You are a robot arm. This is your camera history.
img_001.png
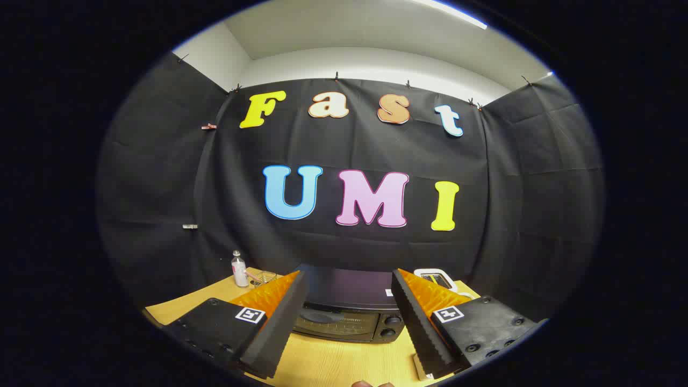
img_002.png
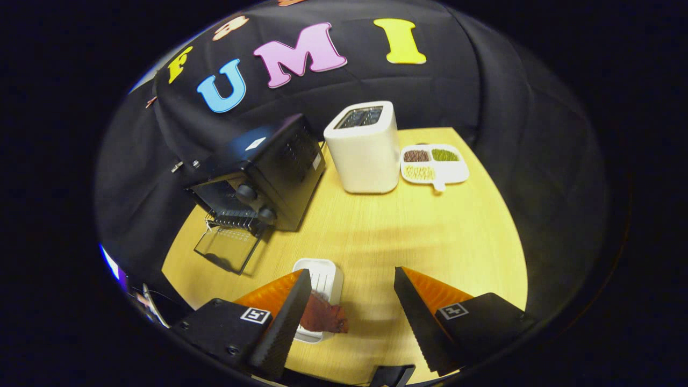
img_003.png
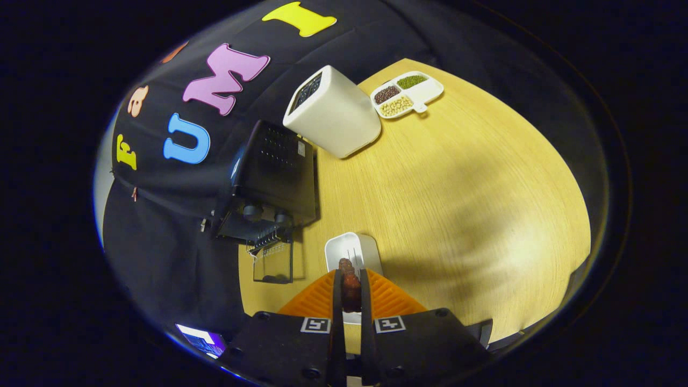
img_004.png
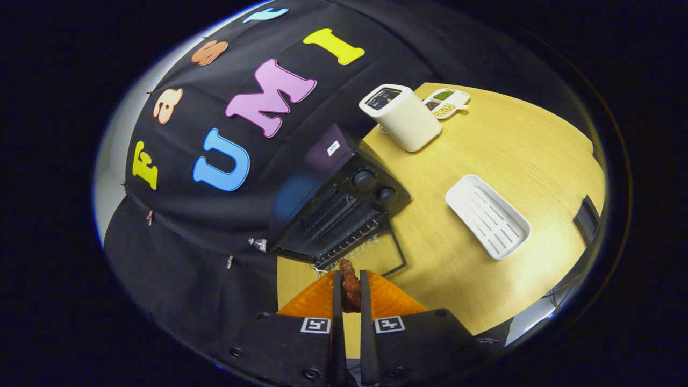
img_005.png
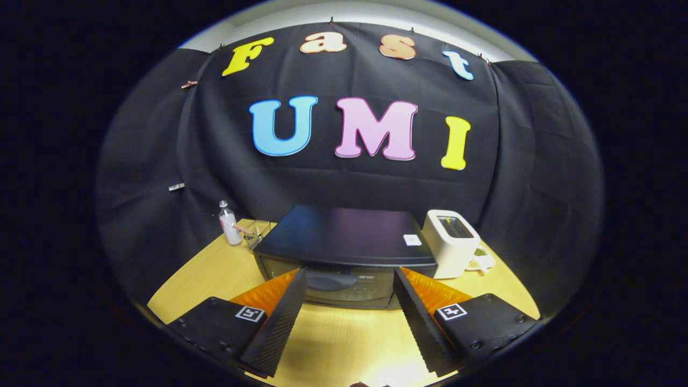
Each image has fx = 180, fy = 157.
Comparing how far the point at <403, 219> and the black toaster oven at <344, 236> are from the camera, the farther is the point at <403, 219>.
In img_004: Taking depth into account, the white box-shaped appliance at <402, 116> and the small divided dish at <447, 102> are 22 centimetres apart.
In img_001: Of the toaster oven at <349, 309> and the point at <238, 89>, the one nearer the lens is the toaster oven at <349, 309>.
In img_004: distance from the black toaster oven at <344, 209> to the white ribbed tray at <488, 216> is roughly 34 centimetres
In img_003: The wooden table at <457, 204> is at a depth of 19 centimetres.
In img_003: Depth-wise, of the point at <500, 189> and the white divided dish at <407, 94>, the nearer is the point at <500, 189>.
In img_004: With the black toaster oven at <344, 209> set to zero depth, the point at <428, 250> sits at -17 centimetres.
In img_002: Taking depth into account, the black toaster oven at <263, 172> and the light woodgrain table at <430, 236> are 29 centimetres apart.
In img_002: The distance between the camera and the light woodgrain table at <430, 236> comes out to 26 centimetres.
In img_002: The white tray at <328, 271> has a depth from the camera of 22 centimetres.
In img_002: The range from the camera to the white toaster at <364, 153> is 29 centimetres.
